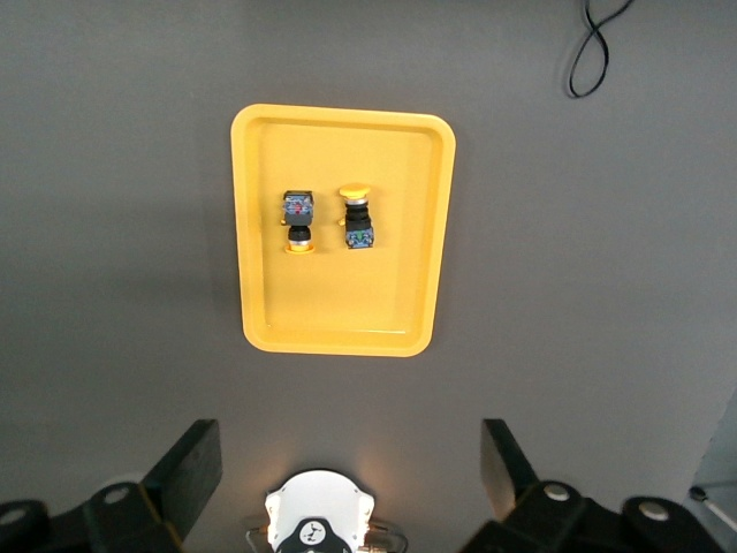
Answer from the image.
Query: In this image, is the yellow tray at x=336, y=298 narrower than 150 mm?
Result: No
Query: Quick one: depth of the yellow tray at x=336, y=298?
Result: Around 640 mm
